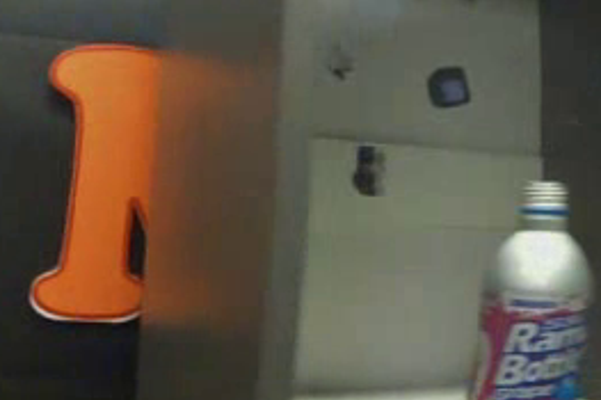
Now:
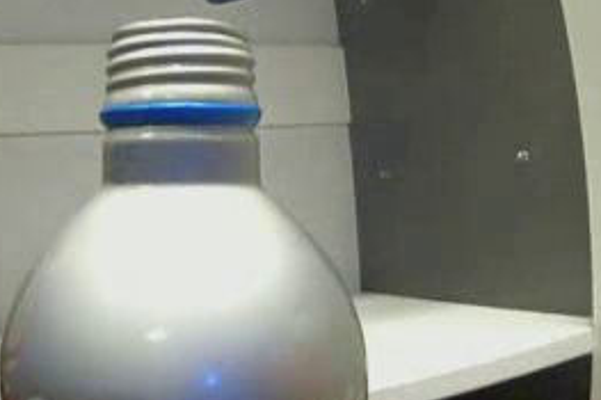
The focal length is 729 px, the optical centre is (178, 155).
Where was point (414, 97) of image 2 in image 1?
out of view
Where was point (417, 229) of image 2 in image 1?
[589, 334]
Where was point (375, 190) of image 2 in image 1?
hidden
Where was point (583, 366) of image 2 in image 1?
out of view
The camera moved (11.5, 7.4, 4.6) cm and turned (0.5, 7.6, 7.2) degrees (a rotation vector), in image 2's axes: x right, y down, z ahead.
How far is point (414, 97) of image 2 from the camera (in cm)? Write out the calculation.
Match in image 1: out of view, so can't triangulate
Depth ≈ 53.2 cm
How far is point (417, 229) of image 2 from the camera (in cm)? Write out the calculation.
Match in image 1: (589, 334)
Lens distortion: too large to triangulate
Depth ≈ 53.6 cm
